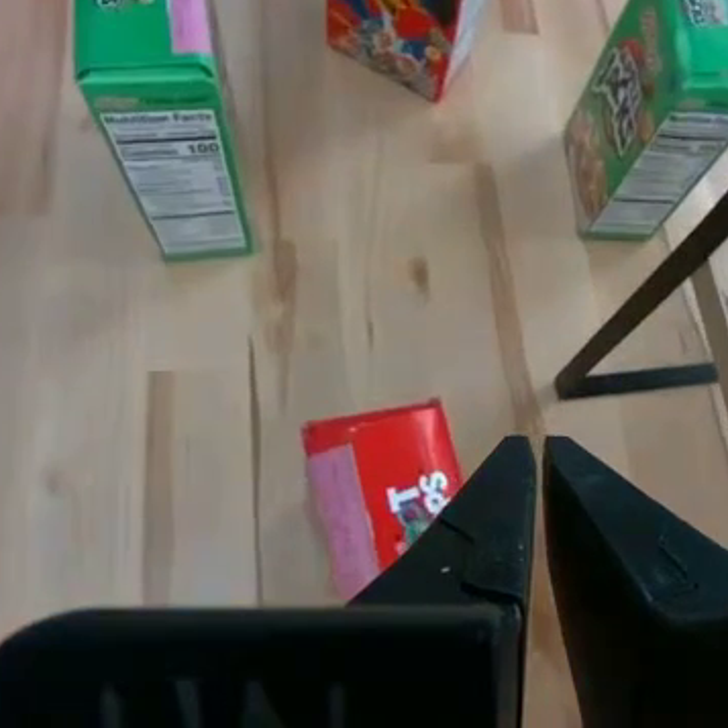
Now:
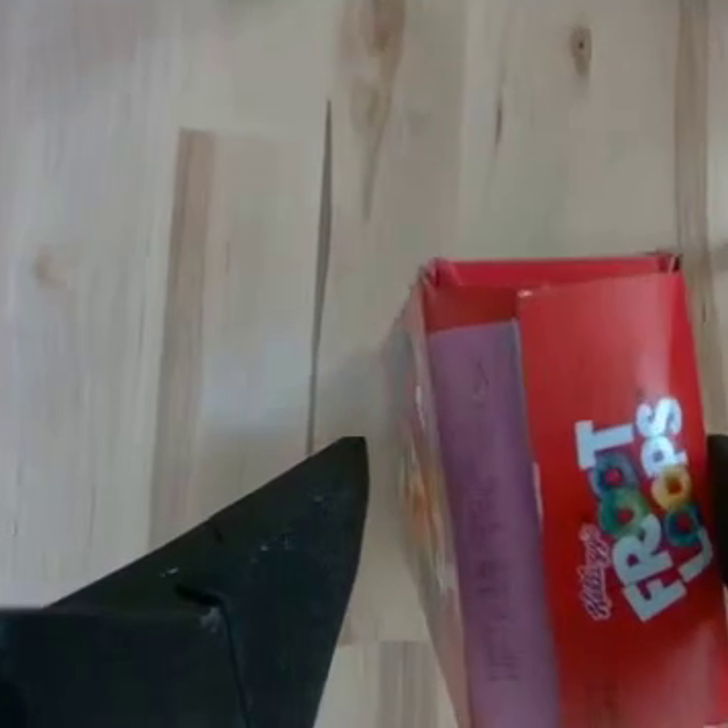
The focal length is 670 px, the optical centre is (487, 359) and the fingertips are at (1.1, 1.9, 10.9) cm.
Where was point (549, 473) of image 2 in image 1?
[375, 516]
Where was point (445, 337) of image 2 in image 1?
[316, 459]
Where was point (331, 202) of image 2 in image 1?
[258, 404]
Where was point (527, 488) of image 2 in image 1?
[365, 526]
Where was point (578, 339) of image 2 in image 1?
[389, 452]
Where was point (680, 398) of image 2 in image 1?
[444, 471]
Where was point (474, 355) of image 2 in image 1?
[332, 465]
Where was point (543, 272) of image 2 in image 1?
[368, 417]
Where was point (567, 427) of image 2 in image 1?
[383, 491]
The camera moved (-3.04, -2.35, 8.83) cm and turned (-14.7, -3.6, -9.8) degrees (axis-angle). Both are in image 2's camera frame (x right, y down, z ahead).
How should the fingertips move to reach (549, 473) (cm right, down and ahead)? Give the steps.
Same point in image 1: (375, 516)
Lens distortion: small
Without the rotation = (375, 516) rotated by (14.7, 3.6, 9.8) degrees = (410, 324)
Shift in y = 324 - 473 = -149 px
Pixels from centre = 324 - 359 = -35 px
Depth = (focal length * move down - pixels from centre * move ahead) / shift = (670 * (-2.35) - (-35) * 8.83) / (-149) = (-1574.5 - (-309.05)) / (-149) = -1265.45 / (-149) = 8.5 cm
Right of the camera = (x - centre x) * depth / focal length = (549 - 487) * 8.5 / 670 = 0.8 cm
Down from the camera = (y - centre y) * depth / focal length = (473 - 359) * 8.5 / 670 = 1.4 cm
From the fingertips = (right, down, depth) - fingertips = (0.8, 1.4, 8.5) - (1.1, 1.9, 10.9) = (-0.3, -0.5, -2.4) cm
Between the fingers? maybe
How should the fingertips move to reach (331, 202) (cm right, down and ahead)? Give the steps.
Same point in image 1: (258, 404)
Lens distortion: small, but the point shifts too little to triangulate reliably
Depth ~ 21.0 cm
Right of the camera = (x - centre x) * depth / focal length = (331 - 487) * 21.0 / 670 = -4.9 cm
Down from the camera = (y - centre y) * depth / focal length = (202 - 359) * 21.0 / 670 = -4.9 cm
From the fingertips = (right, down, depth) - fingertips = (-4.9, -4.9, 21.0) - (1.1, 1.9, 10.9) = (-6.0, -6.8, 10.1) cm
Between the fingers? no
